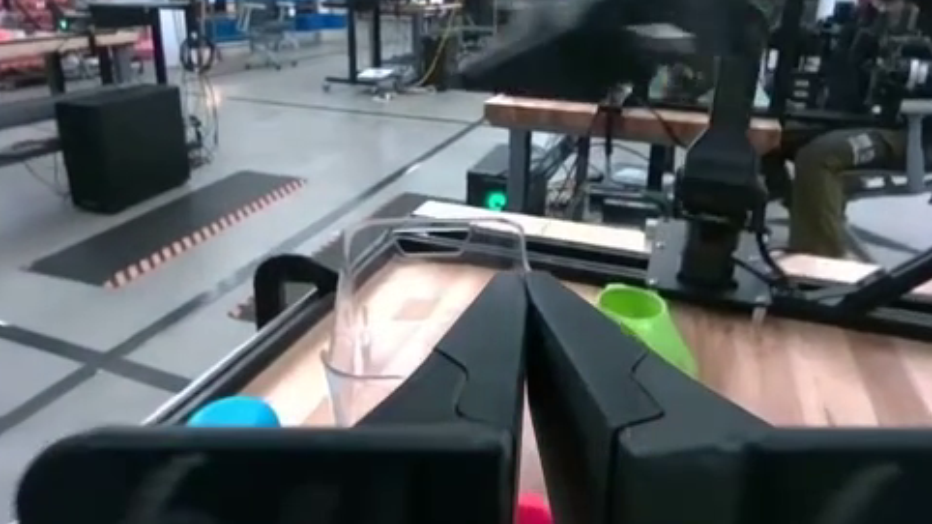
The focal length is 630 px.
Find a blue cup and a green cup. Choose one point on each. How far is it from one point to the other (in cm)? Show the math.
Blue cup: at (240, 410), depth: about 43.8 cm
Green cup: at (631, 304), depth: about 62.2 cm
Difference across the image: about 32.4 cm
Depth difference = 62.2 - 43.8 = 18.4 cm
Total distance = sqrt(difference across the image^2 + depth difference^2) = sqrt(32.4^2 + 18.4^2) = 37.3 cm
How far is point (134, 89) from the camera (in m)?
3.260
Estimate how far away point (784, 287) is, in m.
0.674
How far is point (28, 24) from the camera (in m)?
3.256
